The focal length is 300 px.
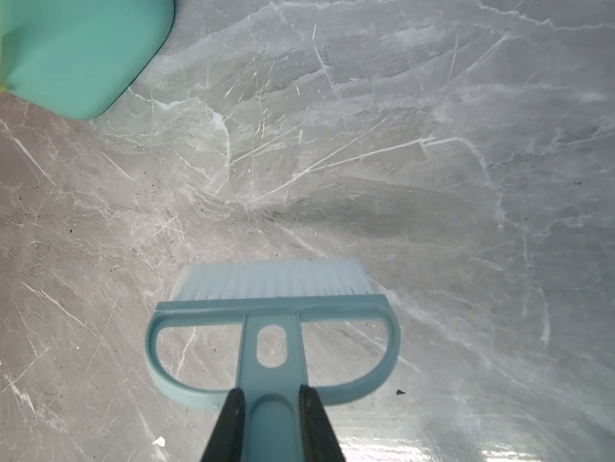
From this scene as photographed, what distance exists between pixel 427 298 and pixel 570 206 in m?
0.087

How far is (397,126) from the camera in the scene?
0.714ft

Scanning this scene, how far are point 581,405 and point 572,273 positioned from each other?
2.44 inches

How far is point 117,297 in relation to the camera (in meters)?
0.269

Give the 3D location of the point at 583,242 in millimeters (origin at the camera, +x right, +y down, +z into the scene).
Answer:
(144, 6, 177)

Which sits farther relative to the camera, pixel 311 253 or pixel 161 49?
pixel 161 49

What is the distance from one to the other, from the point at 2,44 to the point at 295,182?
24.8 cm

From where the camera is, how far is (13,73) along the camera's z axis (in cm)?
22.8

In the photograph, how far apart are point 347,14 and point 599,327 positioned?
0.246 m

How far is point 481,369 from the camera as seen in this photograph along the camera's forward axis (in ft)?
0.598

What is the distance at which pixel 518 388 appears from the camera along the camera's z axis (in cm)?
17.7

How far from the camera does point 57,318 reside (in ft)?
0.950

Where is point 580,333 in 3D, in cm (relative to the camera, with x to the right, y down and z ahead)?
(13.8, 5.0, 17.2)

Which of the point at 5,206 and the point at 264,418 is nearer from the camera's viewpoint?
the point at 264,418

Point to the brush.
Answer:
(271, 307)

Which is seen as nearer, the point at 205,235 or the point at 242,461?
the point at 242,461

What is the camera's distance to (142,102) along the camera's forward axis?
297 mm

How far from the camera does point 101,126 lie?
311 mm
